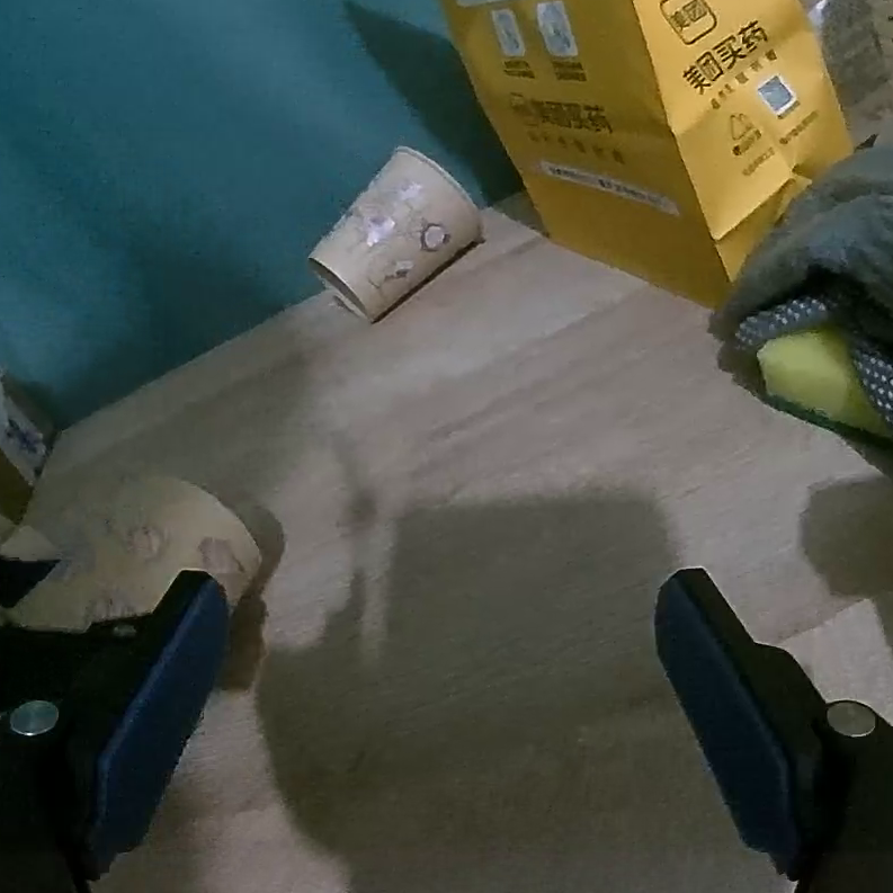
(1) How wide must the gripper open to fit around the paper cup seen at (410, 221)?
A) 0.291 metres
B) 0.133 metres
C) 0.060 metres
D) 0.640 metres
Solution: C) 0.060 metres
(2) Length of the paper cup seen at (410, 221)?
A) 0.092 metres
B) 0.169 metres
Solution: A) 0.092 metres
(3) At what distance from the camera does the yellow sponge appear?
A) 0.192 metres
B) 0.333 metres
Solution: A) 0.192 metres
(4) What is the distance between the camera and the yellow pouch seen at (635, 43)?
A) 0.195 metres
B) 0.363 metres
C) 0.677 metres
Solution: A) 0.195 metres
